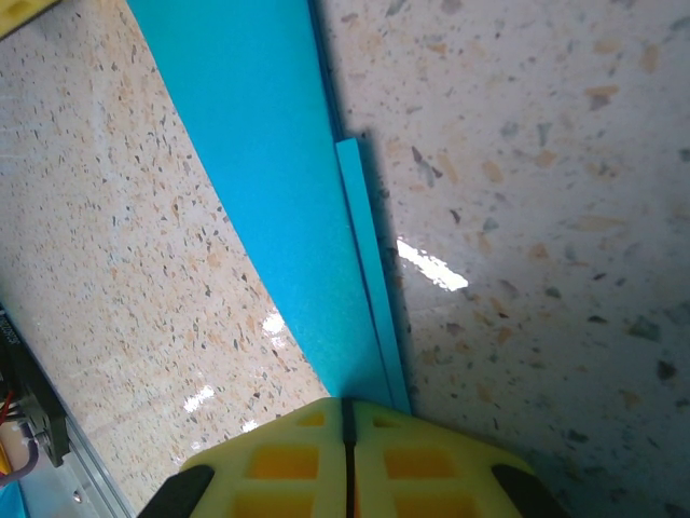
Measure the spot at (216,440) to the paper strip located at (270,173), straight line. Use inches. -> My estimate is 4.0 in.
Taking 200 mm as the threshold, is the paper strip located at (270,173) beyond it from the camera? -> nope
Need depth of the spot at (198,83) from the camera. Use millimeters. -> Looks like 92 mm.
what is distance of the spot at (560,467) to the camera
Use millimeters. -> It's 65 mm away.
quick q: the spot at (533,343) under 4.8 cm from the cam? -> nope
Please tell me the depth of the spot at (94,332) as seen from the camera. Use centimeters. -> Approximately 20.3 cm.
